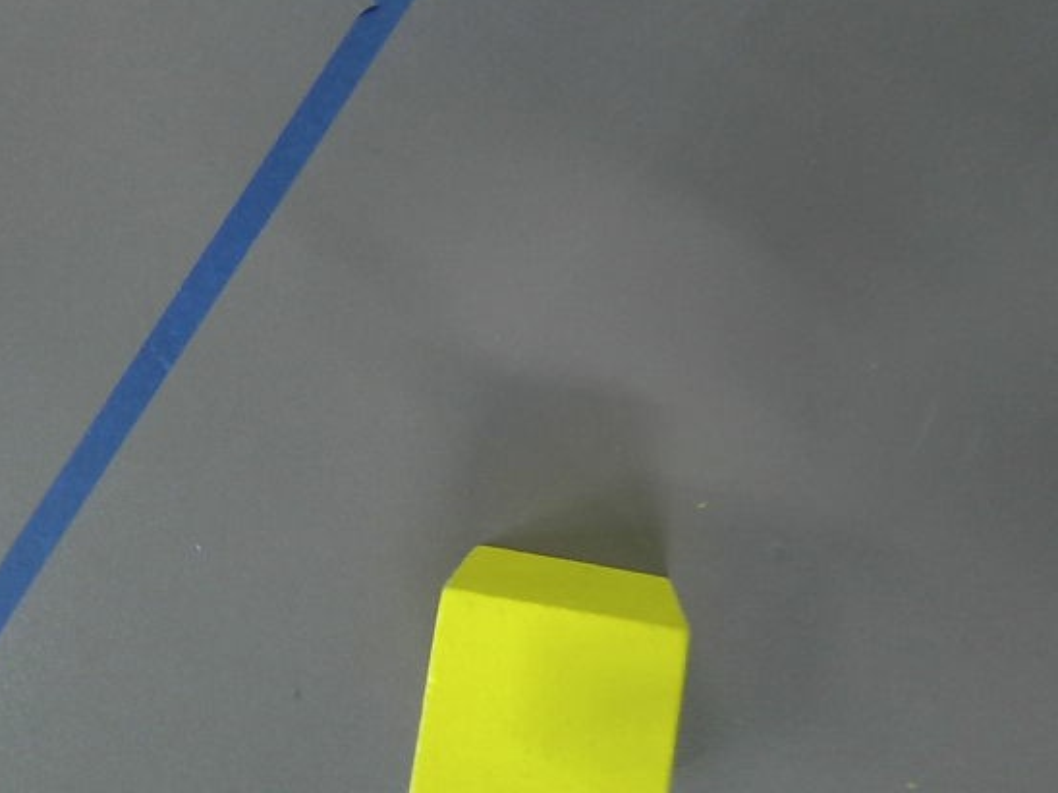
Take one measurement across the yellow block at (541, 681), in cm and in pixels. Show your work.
Real size ≈ 5.0 cm
Endpoints: (429, 666), (677, 700)
Size in the image = √((677 − 429)² + (700 − 666)²) = 250 px
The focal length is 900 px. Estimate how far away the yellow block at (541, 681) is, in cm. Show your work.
Depth = focal length × real size ÷ size in the image = 900 × 5.0 ÷ 250 = 18.0 cm
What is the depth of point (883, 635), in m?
0.223
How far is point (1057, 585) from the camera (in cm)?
22.0
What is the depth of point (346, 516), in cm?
23.4
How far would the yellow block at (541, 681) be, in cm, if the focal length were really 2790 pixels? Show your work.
Depth = focal length × real size ÷ size in the image = 2790 × 5.0 ÷ 250 = 55.8 cm
